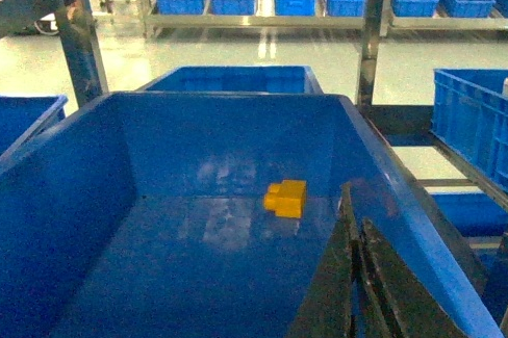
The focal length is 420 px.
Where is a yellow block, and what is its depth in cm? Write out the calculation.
Pixel: (286, 198)
Endpoints: (264, 196), (305, 200)
Size in the image = sqrt((305 - 264)^2 + (200 - 196)^2) = 41 px
Physical size ≈ 6.3 cm
Distance from the camera = focal length * physical size / size in the image = 420 * 6.3 / 41 = 64.5 cm
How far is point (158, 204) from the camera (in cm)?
64.0
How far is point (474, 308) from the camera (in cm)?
22.1
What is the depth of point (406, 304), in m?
0.07
